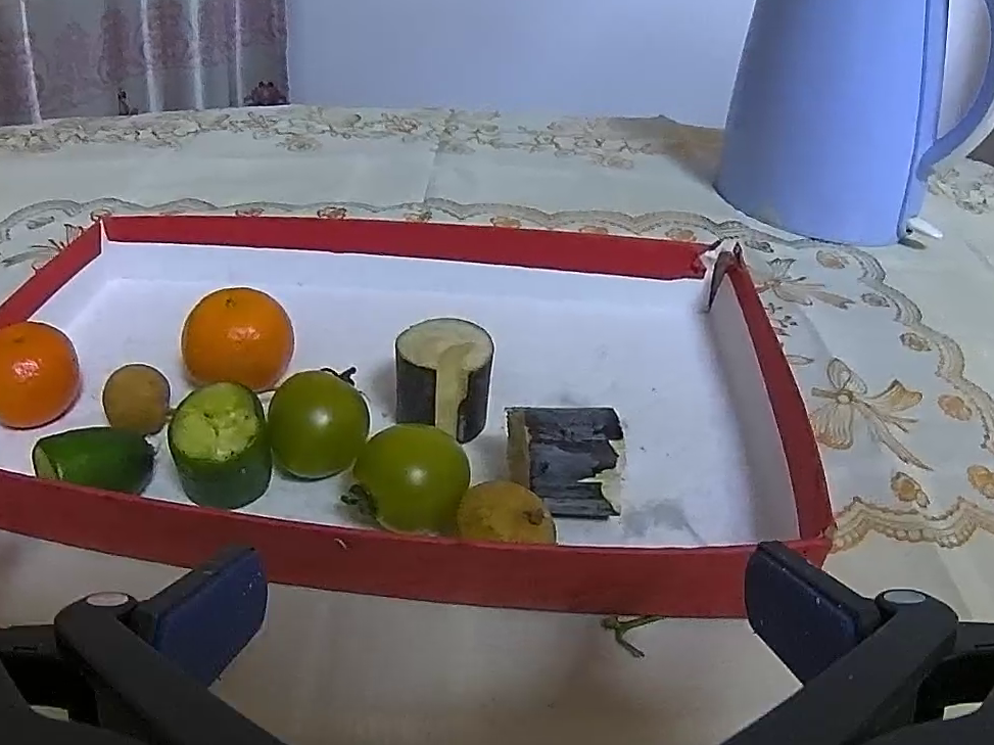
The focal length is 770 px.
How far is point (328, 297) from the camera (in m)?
0.36
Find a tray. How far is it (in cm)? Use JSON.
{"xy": [658, 331], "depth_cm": 34.7}
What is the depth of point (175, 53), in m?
1.14
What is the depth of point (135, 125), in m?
0.60
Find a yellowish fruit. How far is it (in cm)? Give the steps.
Pixel: (500, 511)
Edge pixels: (458, 511), (548, 511)
Apparent size = 548 - 458 = 90 px
Physical size ~ 2.6 cm
Depth = focal length * physical size / apparent size = 770 * 2.6 / 90 = 22.2 cm
